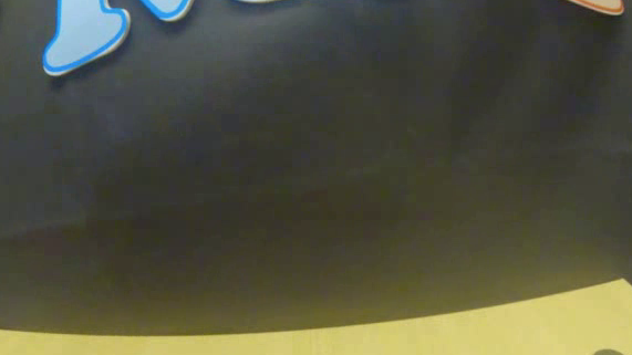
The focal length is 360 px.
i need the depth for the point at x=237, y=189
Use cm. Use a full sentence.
Along the camera's viewing axis, the point at x=237, y=189 is 29.4cm out.
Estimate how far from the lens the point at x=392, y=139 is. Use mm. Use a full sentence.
Looking through the camera, the point at x=392, y=139 is about 279mm away.
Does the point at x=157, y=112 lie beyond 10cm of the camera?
Yes
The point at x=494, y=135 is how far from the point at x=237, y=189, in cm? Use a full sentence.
The real-world distance between the point at x=237, y=189 and the point at x=494, y=135 is approximately 22.4cm.
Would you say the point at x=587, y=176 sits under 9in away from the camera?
No
